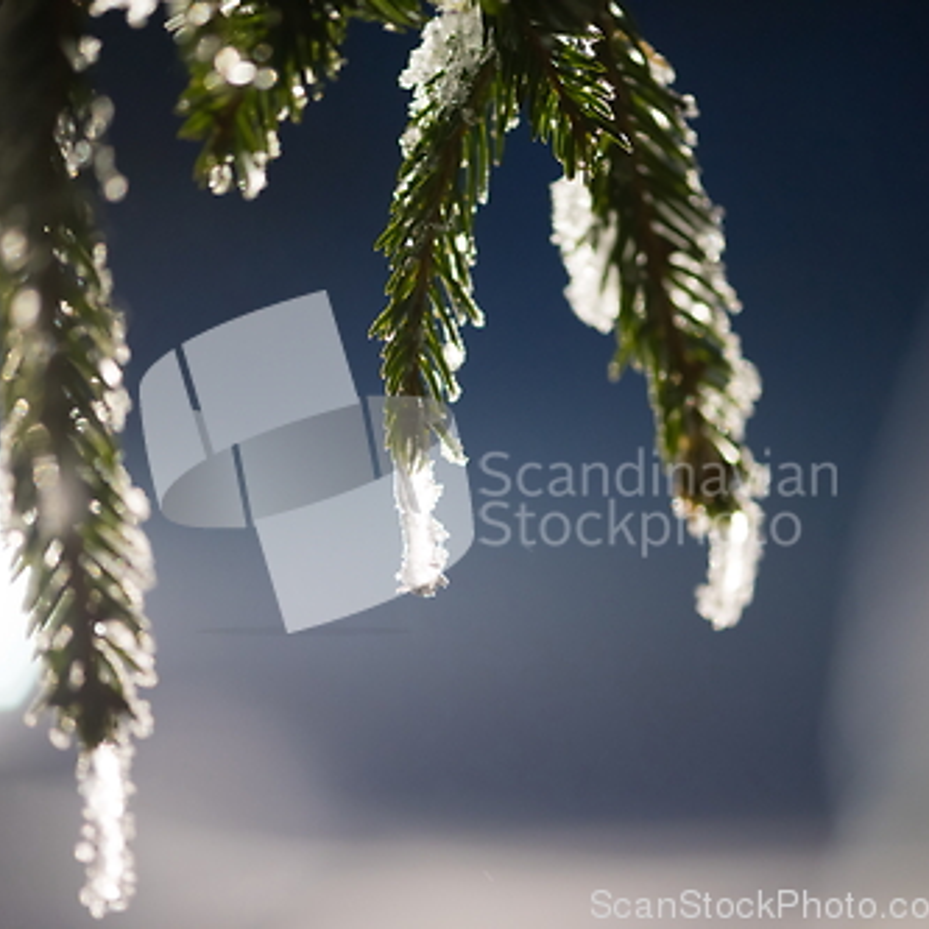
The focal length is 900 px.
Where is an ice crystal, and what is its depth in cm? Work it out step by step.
Position in the image: (107, 829)
Opposite edges: (104, 743), (104, 913)
Apparent size = 913 − 743 = 170 px
Real size ≈ 3.7 cm
Distance = focal length × real size / apparent size = 900 × 3.7 / 170 = 19.6 cm
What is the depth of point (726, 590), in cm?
18.2
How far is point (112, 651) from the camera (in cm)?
18.7
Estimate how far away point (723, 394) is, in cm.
18.0
